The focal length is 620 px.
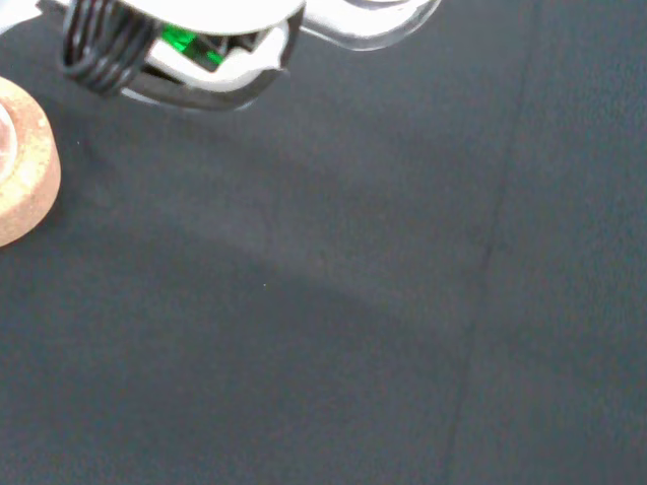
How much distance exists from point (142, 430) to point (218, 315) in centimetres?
6.1

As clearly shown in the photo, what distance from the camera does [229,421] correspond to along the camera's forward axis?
0.929ft

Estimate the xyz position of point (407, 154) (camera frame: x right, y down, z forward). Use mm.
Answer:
(49, -51, 361)

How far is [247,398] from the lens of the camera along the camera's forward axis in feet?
0.948

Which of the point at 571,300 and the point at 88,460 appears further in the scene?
the point at 571,300

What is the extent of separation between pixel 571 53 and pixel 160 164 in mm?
288

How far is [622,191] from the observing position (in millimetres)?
393

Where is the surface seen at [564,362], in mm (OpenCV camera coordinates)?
(130, 65, 338)

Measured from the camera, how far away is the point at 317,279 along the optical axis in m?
0.319

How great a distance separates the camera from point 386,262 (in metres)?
0.333

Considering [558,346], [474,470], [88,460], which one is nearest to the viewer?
[88,460]

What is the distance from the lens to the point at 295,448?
0.938 feet

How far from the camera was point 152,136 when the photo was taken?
325 millimetres

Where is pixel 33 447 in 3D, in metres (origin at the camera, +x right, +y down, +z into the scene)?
(-0.120, 0.085, 0.260)

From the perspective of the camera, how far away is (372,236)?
0.336 metres

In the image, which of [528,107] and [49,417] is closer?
[49,417]

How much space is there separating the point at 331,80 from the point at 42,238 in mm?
181

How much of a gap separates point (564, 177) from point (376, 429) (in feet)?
0.654

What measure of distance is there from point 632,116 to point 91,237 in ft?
1.146

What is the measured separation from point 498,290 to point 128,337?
196 mm

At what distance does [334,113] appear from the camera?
35.9cm

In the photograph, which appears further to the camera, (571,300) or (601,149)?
(601,149)

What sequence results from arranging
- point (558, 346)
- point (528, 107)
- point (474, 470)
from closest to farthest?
1. point (474, 470)
2. point (558, 346)
3. point (528, 107)
